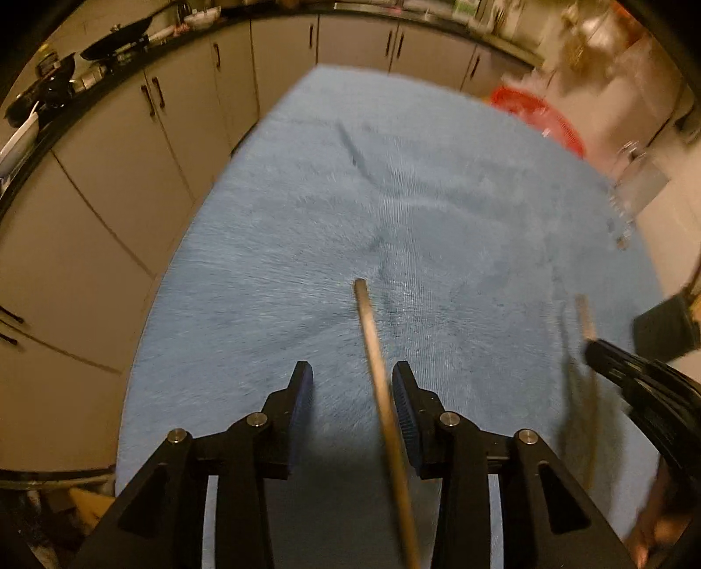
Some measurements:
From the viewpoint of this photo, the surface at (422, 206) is 0.203 m away.
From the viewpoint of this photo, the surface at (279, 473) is 0.067 m away.
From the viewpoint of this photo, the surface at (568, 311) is 0.182 m away.
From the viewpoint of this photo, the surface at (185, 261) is 0.163 m away.
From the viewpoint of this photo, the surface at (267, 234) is 0.178 m away.
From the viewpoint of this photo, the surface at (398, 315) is 0.165 m away.
